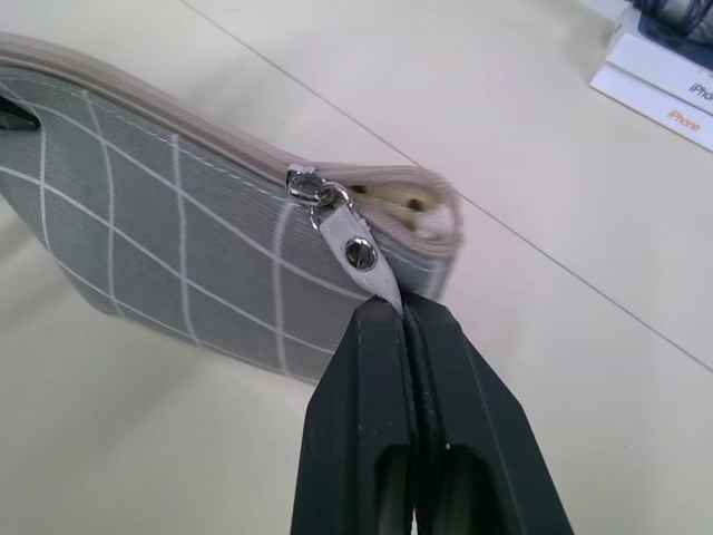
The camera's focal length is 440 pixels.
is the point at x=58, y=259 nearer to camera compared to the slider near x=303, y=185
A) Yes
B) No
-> B
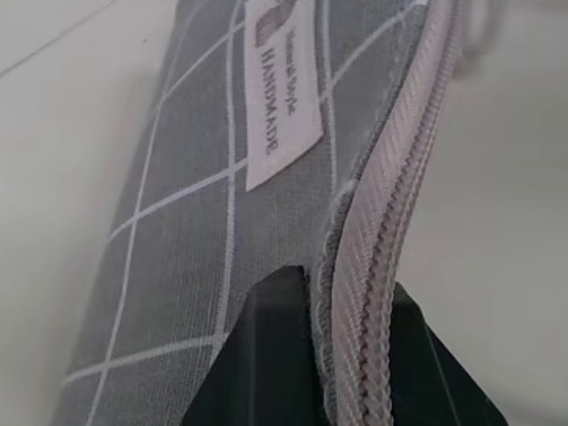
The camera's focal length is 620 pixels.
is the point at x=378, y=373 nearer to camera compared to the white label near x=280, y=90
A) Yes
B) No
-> A
